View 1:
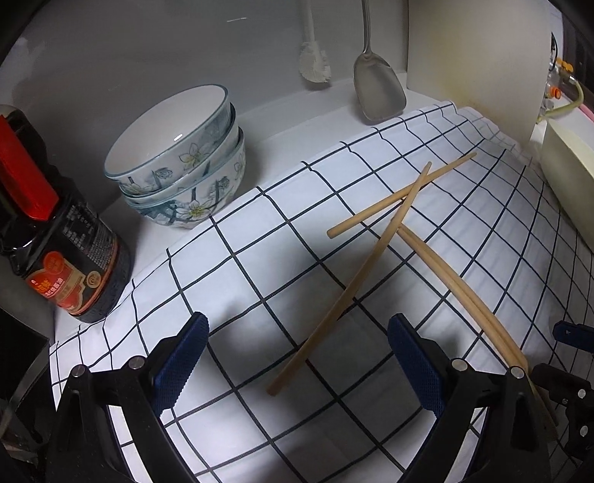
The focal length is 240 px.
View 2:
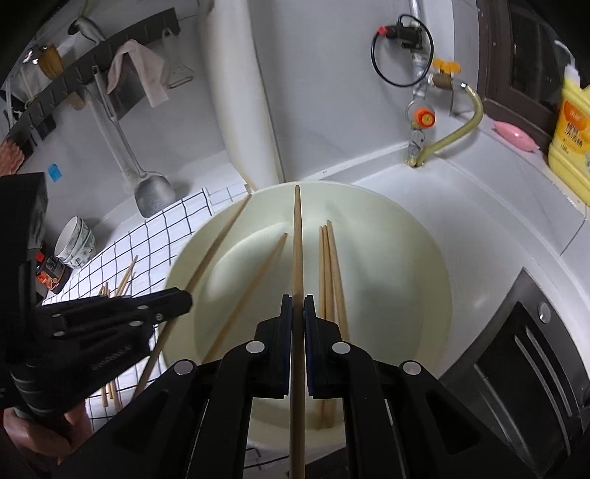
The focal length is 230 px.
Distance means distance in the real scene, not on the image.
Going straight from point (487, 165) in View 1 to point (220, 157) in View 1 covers 29.8 cm.
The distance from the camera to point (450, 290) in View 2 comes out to 16.5 cm.
